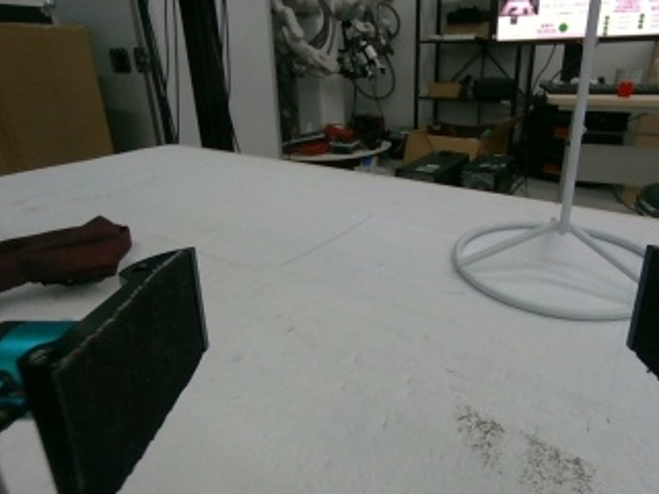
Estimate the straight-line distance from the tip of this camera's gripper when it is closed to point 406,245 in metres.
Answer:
0.222

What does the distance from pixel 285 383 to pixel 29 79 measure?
6.734ft

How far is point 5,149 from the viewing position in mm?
1749

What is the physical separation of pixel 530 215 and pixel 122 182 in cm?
44.1

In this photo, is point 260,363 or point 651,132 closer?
point 260,363

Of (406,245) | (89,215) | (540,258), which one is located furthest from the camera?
(89,215)

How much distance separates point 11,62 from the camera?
1.738 meters

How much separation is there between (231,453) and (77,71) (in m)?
2.147

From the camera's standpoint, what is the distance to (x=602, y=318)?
22.6 cm

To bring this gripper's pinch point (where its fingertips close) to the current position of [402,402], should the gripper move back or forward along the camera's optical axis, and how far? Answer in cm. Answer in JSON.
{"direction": "forward", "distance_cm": 7.3}

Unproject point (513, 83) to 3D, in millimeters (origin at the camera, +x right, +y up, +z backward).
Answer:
(1180, 1049, -2759)

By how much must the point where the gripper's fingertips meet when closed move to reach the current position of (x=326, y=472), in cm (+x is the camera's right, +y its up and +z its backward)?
(-2.0, -7.3, -4.6)

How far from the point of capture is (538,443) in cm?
16.0

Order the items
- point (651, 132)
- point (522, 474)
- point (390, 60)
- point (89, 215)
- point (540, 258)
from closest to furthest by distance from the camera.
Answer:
point (522, 474), point (540, 258), point (89, 215), point (651, 132), point (390, 60)

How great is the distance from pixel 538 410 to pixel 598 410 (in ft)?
0.079

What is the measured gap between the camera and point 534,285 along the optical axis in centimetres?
26.4

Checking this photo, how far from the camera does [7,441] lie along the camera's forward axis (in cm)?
18.3

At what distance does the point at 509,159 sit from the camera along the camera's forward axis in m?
1.846

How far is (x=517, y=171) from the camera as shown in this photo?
2794mm

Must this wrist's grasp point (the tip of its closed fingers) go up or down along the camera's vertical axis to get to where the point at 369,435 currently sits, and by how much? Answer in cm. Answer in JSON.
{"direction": "down", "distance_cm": 6.6}

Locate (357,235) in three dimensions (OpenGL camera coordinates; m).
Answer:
(0.023, 0.009, -0.351)

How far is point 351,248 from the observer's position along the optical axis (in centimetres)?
33.0

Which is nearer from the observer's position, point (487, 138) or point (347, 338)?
point (347, 338)

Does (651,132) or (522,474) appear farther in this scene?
(651,132)

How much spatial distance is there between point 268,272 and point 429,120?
134.09 inches

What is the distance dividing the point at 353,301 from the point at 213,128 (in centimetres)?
138.2

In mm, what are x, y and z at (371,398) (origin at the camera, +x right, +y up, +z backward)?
(18, -64, -188)
